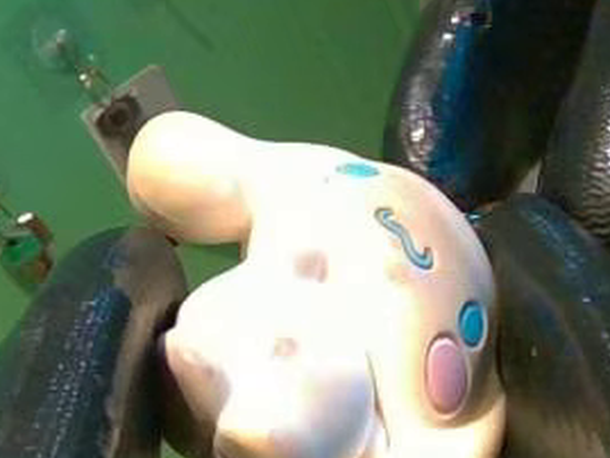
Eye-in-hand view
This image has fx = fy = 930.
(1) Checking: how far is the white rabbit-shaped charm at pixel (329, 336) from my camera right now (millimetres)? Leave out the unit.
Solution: 86
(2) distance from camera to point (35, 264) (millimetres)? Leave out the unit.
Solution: 474
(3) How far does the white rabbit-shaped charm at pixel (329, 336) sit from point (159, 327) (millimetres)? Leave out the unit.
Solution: 16
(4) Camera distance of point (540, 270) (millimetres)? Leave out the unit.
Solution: 84
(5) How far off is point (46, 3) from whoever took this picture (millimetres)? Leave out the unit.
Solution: 495
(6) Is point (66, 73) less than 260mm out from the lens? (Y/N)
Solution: N
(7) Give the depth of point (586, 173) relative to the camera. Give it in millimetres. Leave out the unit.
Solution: 103
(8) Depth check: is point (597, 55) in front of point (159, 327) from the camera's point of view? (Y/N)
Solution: N
